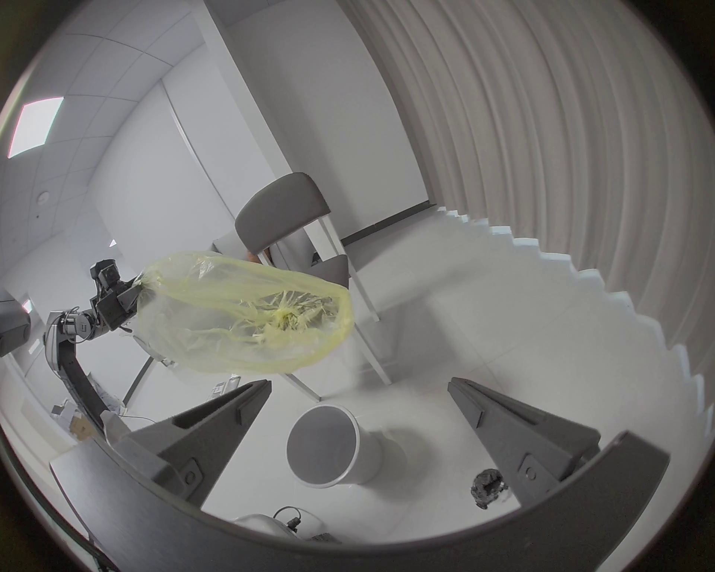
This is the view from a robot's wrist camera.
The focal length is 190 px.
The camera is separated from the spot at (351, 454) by 531 mm.
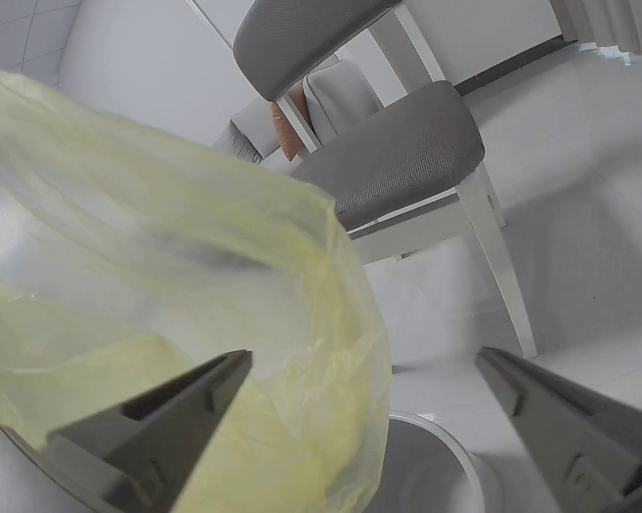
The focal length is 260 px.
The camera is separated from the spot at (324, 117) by 1016 mm.
